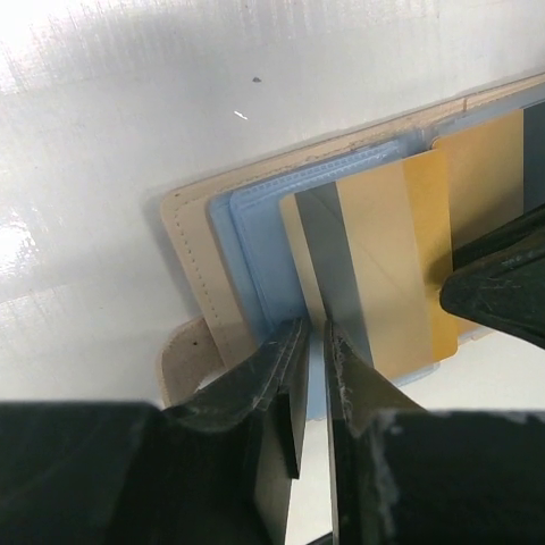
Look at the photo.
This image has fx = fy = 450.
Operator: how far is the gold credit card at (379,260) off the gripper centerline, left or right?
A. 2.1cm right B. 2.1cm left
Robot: A. 2.1cm right
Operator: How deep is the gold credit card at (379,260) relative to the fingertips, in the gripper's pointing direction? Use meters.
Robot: 0.015m
